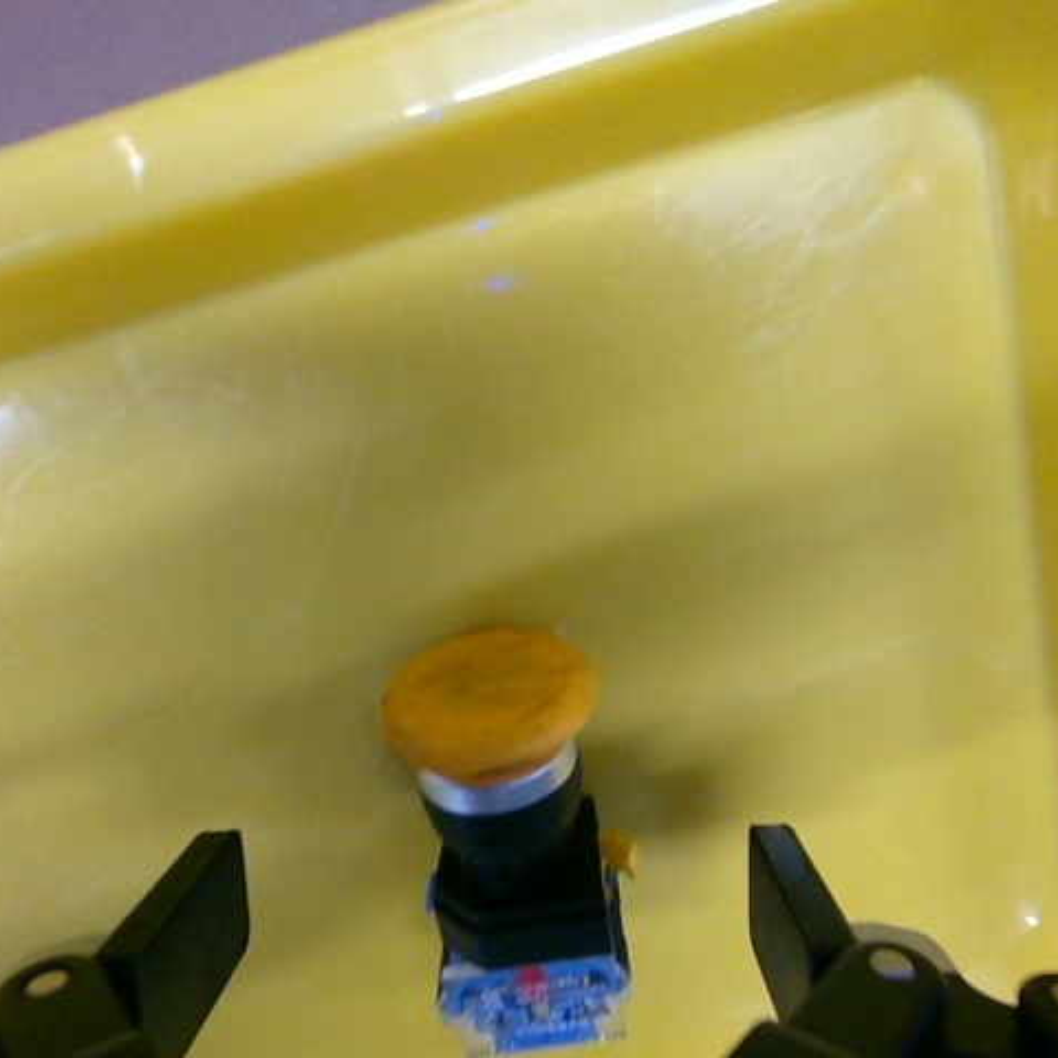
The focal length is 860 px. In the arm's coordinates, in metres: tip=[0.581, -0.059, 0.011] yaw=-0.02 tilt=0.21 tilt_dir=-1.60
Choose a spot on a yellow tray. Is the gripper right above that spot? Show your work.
Yellow tray: at (781, 353)
Going straight down, the gripper lands at: (497, 842)
Error right in the image ≈ 0.050 m
Error up in the image ≈ 0.091 m
Image right, in the arm's axes = (cos(yaw), sin(yaw)) = (cos(-0.02), sin(-0.02)) = (1.000, -0.020)
Image up, in the arm's axes = (-sin(yaw), cos(yaw)) = (0.020, 1.000)
Move = error right · image right + error up · image up = 0.050 · (1.000, -0.020) + 0.091 · (0.020, 1.000) = (0.052, 0.090) m
New position = tip + move = (0.581, -0.059) + (0.052, 0.090) = (0.633, 0.031) m
Length of the move = √(0.052² + 0.090²) = 0.104 m
Lined up (within 0.02 m)? 0.104 ≥ 0.02, so no
